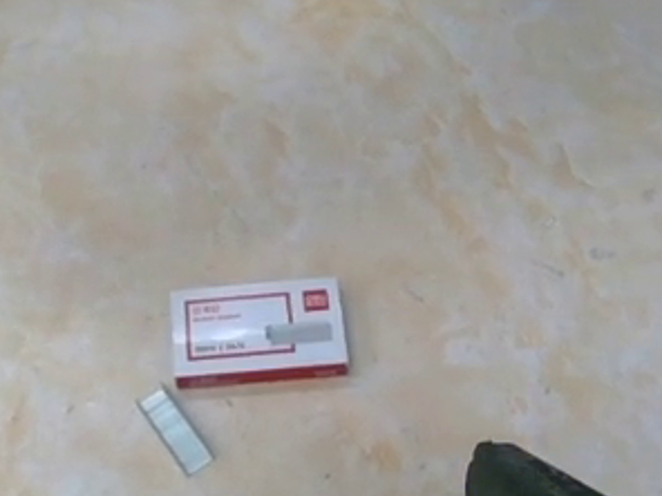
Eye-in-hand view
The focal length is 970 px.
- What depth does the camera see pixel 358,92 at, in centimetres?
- About 46.0 cm from the camera.
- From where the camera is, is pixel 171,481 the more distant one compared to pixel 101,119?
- No.
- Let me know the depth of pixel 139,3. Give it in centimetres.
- 48.4 cm or so.
